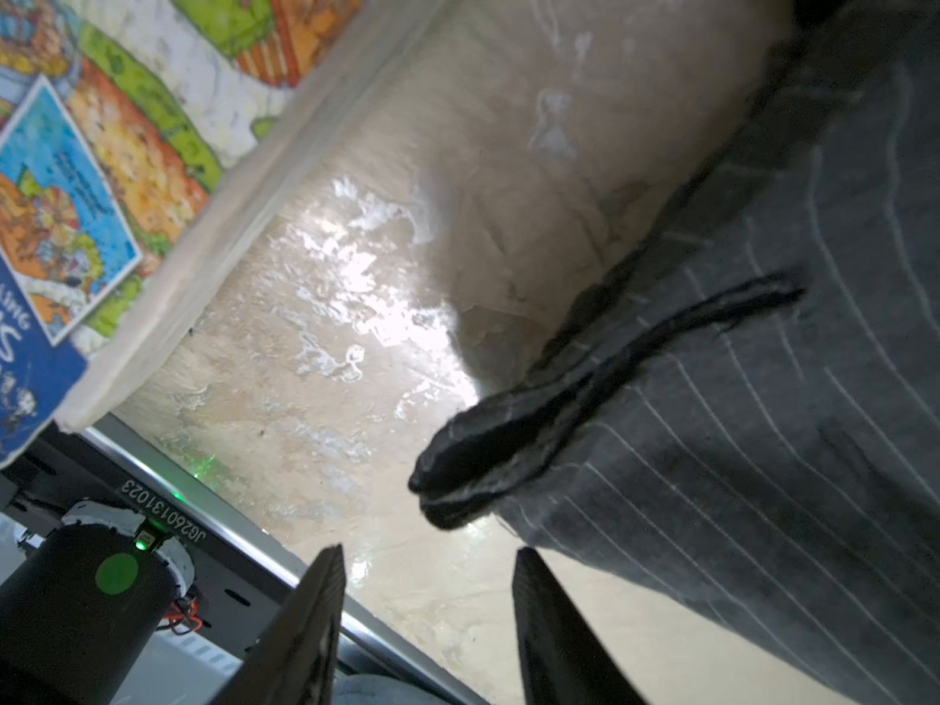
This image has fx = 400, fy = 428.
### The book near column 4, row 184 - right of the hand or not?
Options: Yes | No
No

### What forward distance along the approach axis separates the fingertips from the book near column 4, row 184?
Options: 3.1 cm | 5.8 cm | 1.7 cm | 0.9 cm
3.1 cm

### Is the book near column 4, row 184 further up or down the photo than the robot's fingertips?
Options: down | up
up

